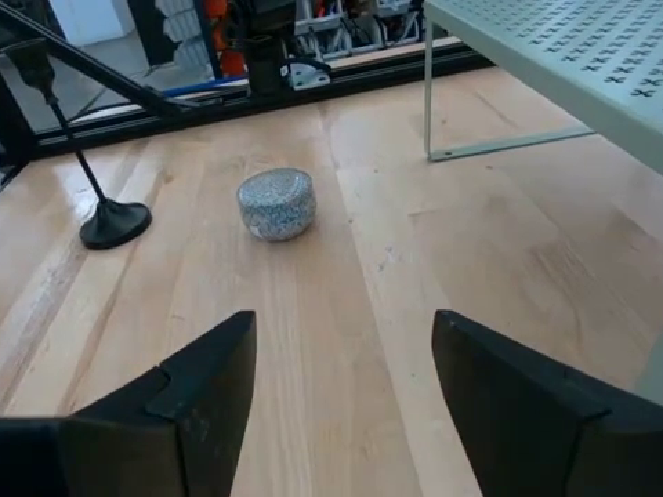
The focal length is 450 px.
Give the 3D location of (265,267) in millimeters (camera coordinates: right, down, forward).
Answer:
(-49, 14, 333)

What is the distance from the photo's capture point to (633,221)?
316mm

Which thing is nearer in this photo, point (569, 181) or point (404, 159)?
point (569, 181)

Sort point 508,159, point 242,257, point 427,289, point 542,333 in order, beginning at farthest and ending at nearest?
1. point 508,159
2. point 242,257
3. point 427,289
4. point 542,333

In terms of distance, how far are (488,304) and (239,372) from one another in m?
0.217

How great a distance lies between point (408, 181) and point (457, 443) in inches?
9.54

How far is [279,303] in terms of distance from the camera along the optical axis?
0.983 ft

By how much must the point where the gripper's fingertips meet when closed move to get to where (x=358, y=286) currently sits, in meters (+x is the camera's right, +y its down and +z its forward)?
(0.014, 0.005, 0.193)

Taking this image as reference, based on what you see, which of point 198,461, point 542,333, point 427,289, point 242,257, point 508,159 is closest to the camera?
point 198,461

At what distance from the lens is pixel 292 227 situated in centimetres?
34.5

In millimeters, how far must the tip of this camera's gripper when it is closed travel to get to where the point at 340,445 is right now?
129

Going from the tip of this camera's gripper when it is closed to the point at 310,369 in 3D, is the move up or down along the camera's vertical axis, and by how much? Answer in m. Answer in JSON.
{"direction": "down", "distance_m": 0.048}

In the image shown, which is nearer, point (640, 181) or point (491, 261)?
point (491, 261)

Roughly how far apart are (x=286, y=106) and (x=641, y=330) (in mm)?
479

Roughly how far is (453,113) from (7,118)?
556 millimetres

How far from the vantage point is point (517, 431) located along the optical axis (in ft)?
0.244

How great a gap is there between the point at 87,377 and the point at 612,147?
0.439m

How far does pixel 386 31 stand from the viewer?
7.037 feet

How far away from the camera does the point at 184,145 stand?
0.554m

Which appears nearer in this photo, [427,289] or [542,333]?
[542,333]

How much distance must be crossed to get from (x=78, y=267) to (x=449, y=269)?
0.299m

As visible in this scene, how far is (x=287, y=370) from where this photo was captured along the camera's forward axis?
25.4 centimetres

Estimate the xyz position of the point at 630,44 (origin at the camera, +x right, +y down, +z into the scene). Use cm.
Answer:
(12.0, -8.2, 19.1)

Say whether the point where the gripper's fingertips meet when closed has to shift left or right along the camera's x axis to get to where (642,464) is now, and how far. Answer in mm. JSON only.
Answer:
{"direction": "right", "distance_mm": 31}

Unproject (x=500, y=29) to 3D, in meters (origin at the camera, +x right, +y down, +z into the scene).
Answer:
(0.087, -0.113, 0.239)

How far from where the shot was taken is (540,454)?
6.9cm

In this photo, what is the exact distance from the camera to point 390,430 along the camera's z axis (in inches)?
8.58
